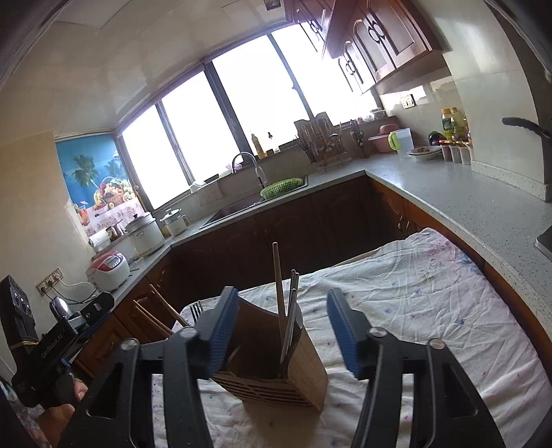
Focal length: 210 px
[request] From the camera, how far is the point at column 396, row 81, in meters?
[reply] 0.875 m
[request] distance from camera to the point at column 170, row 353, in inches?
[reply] 2.4 in
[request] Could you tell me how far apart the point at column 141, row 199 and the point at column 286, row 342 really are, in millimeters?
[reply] 2531 mm
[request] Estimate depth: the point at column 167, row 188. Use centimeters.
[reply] 204.7 cm
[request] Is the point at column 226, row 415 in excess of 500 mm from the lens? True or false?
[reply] false
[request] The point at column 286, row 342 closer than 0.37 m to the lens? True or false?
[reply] true
